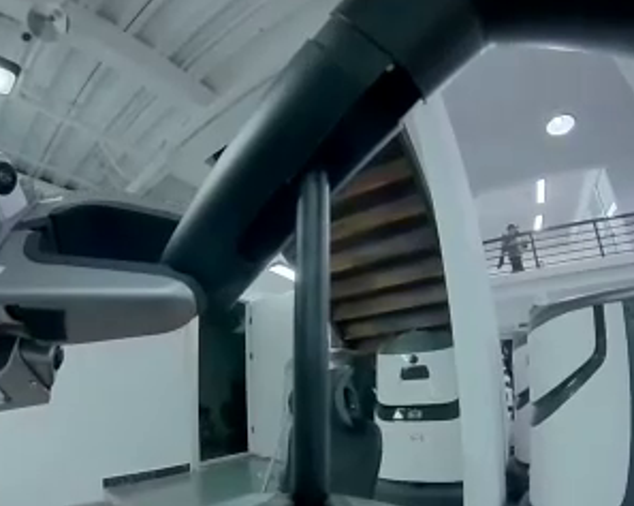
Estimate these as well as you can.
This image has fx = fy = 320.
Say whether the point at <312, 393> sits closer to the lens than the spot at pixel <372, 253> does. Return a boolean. True
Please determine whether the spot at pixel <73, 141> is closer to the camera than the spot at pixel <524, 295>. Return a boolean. True
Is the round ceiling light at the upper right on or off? It is on
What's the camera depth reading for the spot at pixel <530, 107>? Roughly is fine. The z-distance from the camera to the spot at pixel <530, 107> is 4.4 meters.
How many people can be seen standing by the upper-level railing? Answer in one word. One
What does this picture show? An indoor space with white walls, seen past large dark tubular parts close to the camera, with white rounded machines, the underside of a wooden staircase and a railed upper level behind.
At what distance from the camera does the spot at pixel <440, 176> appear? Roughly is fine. The camera is separated from the spot at pixel <440, 176> by 1.2 meters.
